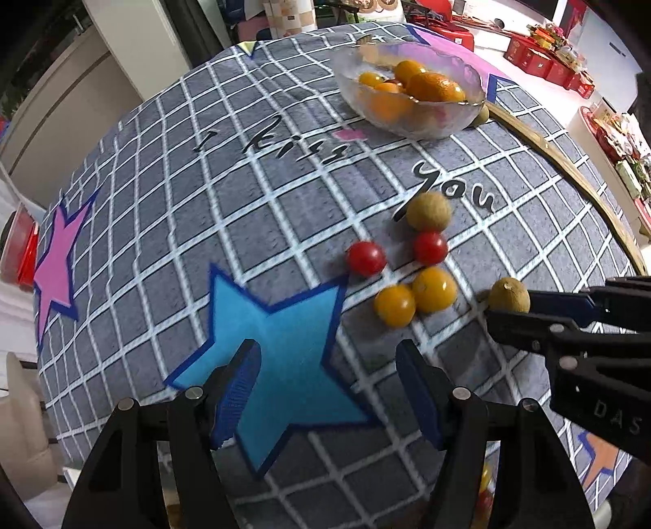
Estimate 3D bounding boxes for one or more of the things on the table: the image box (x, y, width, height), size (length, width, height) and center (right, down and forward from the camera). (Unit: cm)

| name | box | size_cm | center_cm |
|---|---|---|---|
| red cherry tomato | [413, 232, 35, 34] | [1.8, 1.7, 1.6] | [5.8, -0.8, 13.4] |
| red cherry tomato | [347, 241, 40, 36] | [1.9, 1.7, 1.5] | [2.3, -0.1, 13.5] |

